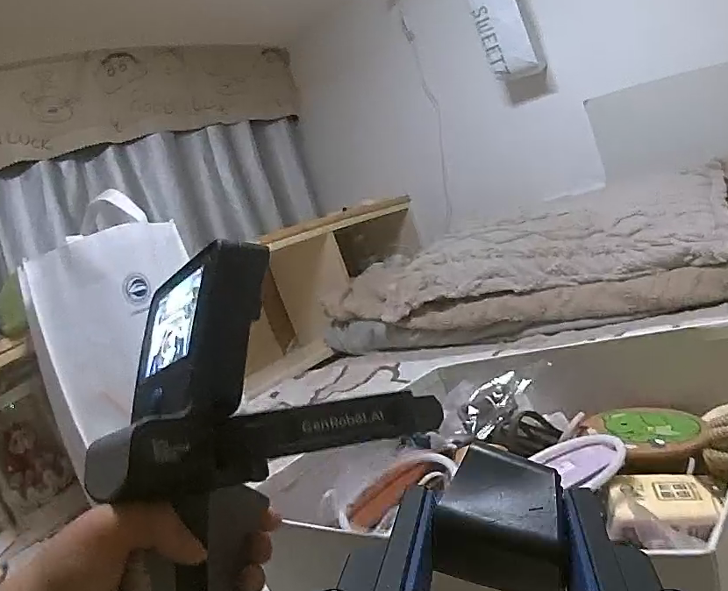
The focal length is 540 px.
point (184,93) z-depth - 1390mm
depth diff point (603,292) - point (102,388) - 173mm
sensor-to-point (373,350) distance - 1133mm
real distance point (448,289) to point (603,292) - 289mm
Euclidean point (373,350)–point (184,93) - 904mm
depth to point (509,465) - 125mm
